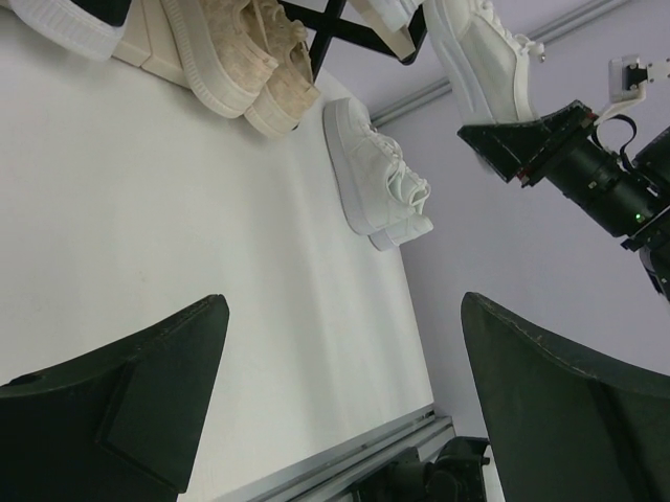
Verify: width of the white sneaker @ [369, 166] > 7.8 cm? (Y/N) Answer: Y
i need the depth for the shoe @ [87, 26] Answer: 30.4 cm
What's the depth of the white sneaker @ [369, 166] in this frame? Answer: 72.0 cm
